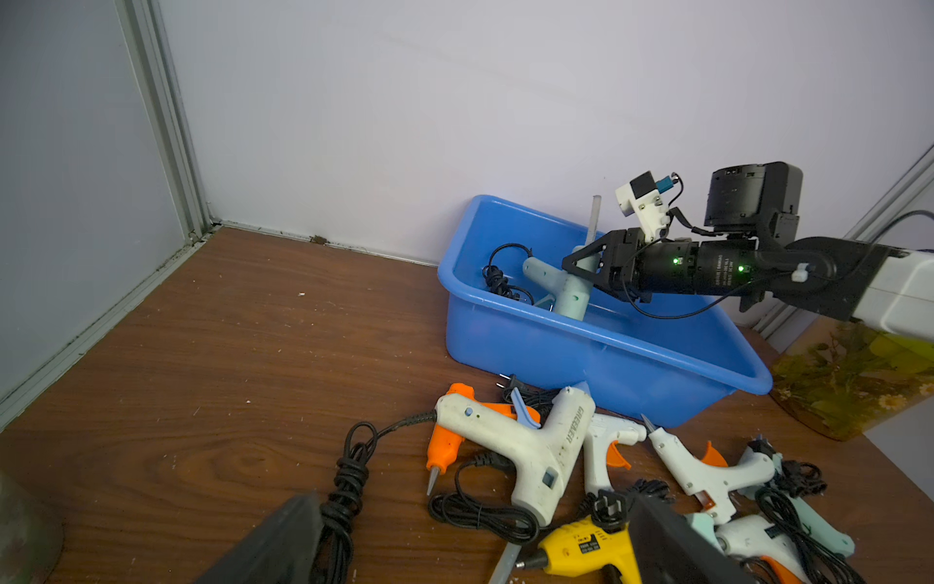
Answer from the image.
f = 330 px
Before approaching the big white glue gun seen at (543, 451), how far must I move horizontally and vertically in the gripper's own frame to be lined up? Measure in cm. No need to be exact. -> right 7 centimetres and down 16 centimetres
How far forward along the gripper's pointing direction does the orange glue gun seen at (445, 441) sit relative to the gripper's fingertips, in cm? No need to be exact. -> 17 centimetres
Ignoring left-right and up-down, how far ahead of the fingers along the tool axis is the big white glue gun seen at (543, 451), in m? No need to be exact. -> 0.16 metres
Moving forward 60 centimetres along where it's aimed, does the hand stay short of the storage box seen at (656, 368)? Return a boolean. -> false
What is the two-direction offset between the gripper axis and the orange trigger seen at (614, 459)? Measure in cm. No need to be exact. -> right 17 centimetres and down 22 centimetres
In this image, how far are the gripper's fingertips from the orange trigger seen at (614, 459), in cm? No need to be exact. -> 34 centimetres
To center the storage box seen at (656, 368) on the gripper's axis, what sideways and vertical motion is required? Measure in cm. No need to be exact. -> right 21 centimetres and down 13 centimetres
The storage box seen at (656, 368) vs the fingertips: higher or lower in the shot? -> higher
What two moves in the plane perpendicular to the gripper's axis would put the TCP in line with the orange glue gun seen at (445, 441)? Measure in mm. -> left 21 millimetres and down 159 millimetres
